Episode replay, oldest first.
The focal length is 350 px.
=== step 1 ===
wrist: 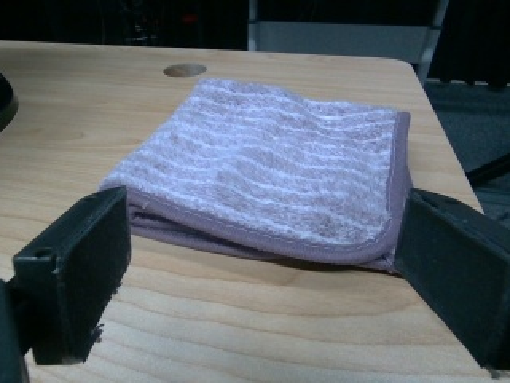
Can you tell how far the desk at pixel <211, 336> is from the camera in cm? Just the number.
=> 14.0
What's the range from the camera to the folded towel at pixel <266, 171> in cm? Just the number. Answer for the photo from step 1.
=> 18.9
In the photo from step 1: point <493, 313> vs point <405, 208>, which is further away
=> point <405, 208>
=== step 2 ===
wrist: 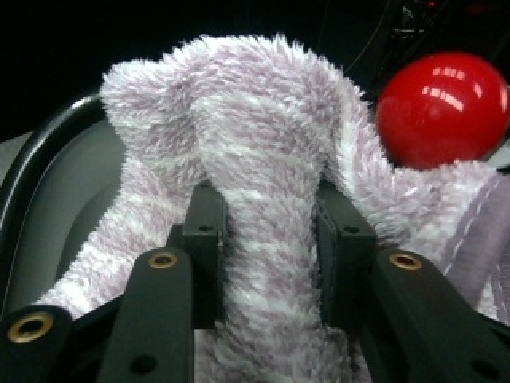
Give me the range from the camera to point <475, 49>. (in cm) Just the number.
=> 137.1
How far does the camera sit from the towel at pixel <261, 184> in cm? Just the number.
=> 9.1
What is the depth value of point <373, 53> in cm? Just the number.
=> 128.6
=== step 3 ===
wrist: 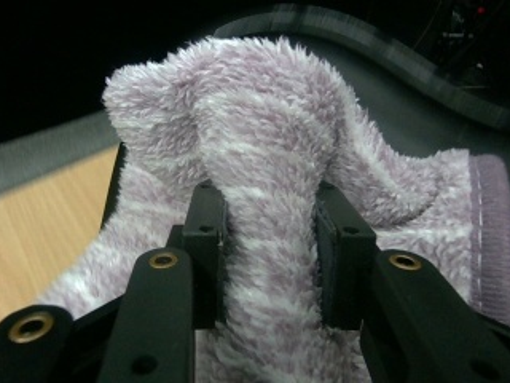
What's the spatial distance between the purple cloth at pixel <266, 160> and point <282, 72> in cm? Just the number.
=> 2.5
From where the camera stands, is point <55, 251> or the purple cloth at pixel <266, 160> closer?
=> purple cloth at pixel <266, 160>
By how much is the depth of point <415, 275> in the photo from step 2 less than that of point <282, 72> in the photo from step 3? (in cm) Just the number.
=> 2.8
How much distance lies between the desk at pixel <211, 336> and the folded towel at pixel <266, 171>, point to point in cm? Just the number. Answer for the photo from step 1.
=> 8.9
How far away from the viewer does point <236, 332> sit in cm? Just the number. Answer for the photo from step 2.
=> 8.3
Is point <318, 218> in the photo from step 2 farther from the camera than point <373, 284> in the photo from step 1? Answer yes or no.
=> no
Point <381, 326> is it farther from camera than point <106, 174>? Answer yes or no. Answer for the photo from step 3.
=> no
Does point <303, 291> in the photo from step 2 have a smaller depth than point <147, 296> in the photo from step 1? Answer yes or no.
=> yes
